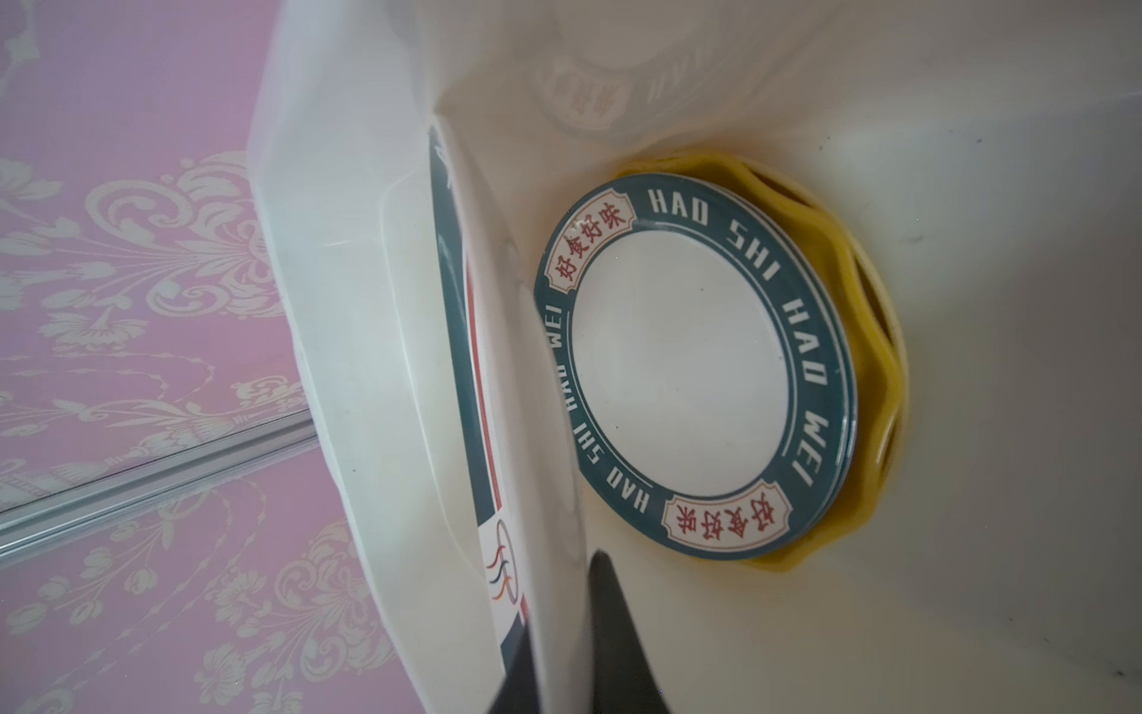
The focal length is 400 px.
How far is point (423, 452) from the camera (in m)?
0.243
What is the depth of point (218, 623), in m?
0.433
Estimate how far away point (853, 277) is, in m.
0.135
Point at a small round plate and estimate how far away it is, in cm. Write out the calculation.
Position in the image: (696, 335)
Edge pixels: (651, 174), (753, 556)
Apparent span = sqrt((753 - 651)**2 + (556 - 174)**2) = 395 px
True span ~ 16.4 cm
Depth = focal length * true span / apparent span = 400 * 16.4 / 395 = 16.6 cm
